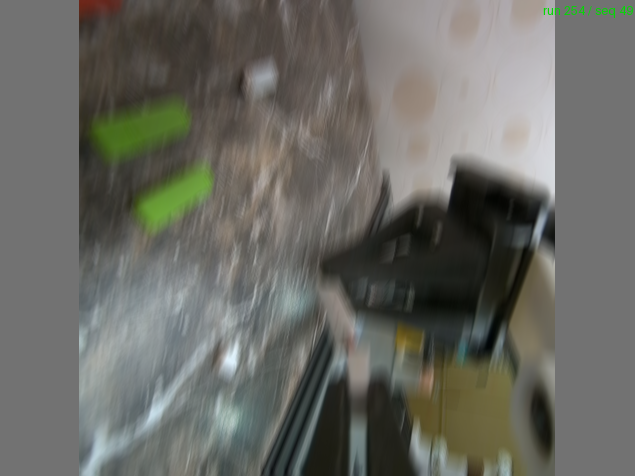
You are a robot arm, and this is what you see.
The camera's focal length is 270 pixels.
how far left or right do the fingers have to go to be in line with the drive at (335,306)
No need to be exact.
Left by 0.01 metres.
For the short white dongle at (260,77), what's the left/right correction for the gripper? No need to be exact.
Left by 0.09 metres.
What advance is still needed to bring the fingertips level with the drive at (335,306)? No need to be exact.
0.04 metres.
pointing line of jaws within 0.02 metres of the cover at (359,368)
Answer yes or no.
Yes.
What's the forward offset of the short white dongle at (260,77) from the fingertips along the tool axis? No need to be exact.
0.24 metres.
